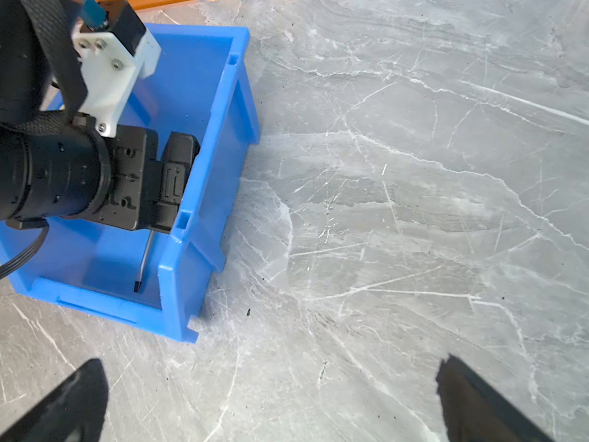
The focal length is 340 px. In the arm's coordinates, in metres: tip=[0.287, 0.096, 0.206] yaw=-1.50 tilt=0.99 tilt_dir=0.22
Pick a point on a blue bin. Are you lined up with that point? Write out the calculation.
Blue bin: at (208, 55)
Where the gripper would land if it went straight down: (326, 378)
Offset right in the image ~ -0.079 m
Offset up in the image ~ 0.245 m
Image right, in the arm's axes = (cos(yaw), sin(yaw)) = (cos(-1.50), sin(-1.50)) = (0.071, -0.997)
Image up, in the arm's axes = (-sin(yaw), cos(yaw)) = (0.997, 0.071)
Move = offset right * image right + offset up * image up = -0.079 * (0.071, -0.997) + 0.245 * (0.997, 0.071) = (0.239, 0.096) m
Goal = tip + move = (0.287, 0.096) + (0.239, 0.096) = (0.526, 0.192) m
Length of the move = sqrt(0.239**2 + 0.096**2) = 0.258 m
Lined up (within 0.02 m)? 0.258 >= 0.02, so no
